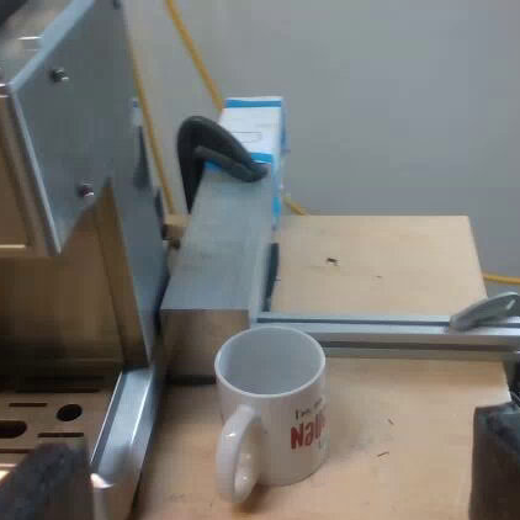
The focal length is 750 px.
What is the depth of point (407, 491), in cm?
56.6
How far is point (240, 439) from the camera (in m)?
0.510
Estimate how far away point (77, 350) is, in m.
0.616
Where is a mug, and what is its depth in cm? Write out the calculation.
Pixel: (269, 366)
Opposite edges: (270, 325), (272, 484)
Size in the image = sqrt((272 - 270)**2 + (484 - 325)**2) = 159 px
True size ~ 12.1 cm
Depth = focal length * true size / size in the image = 750 * 12.1 / 159 = 57.1 cm
